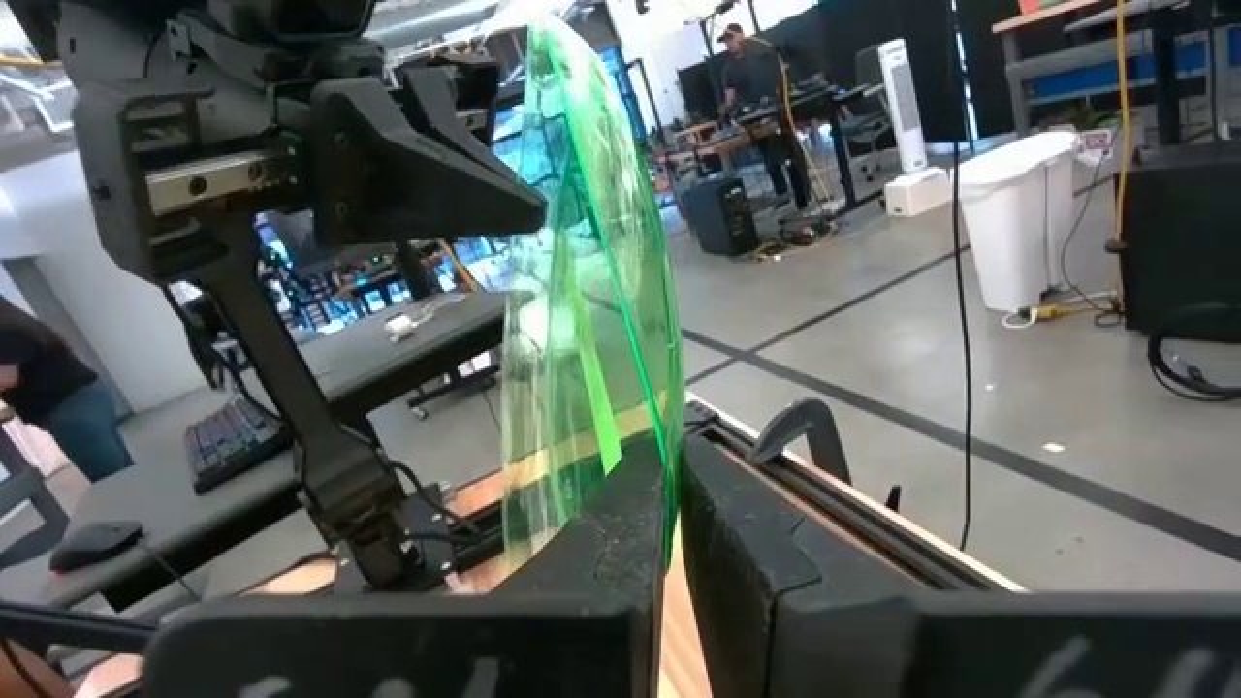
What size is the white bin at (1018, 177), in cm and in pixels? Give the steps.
Physical size ≈ 68.5 cm
Opposite edges: (1018, 142), (1018, 309)
Size in the image = 309 - 142 = 167 px
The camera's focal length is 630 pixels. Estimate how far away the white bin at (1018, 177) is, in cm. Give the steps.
Distance from the camera = focal length × physical size / size in the image = 630 × 68.5 / 167 = 258.4 cm
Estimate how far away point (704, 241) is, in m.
5.138
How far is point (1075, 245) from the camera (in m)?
2.787
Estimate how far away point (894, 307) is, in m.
3.044
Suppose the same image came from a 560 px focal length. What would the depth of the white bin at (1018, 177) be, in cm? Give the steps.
Distance from the camera = focal length × physical size / size in the image = 560 × 68.5 / 167 = 229.7 cm
